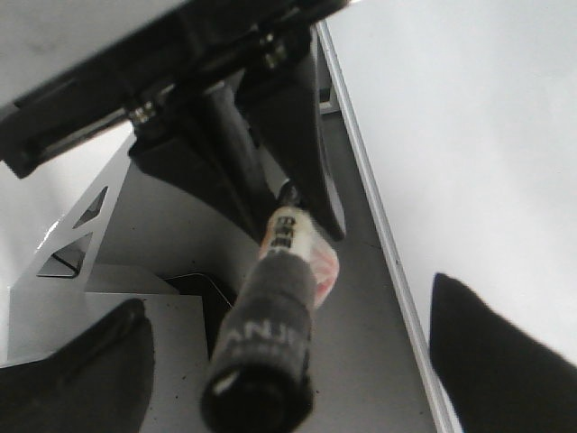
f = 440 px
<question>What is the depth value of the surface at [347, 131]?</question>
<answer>Roughly 52.3 cm.</answer>
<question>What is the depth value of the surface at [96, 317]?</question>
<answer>Roughly 58.9 cm.</answer>
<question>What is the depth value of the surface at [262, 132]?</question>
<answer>Roughly 14.2 cm.</answer>
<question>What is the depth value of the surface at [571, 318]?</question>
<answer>Roughly 31.8 cm.</answer>
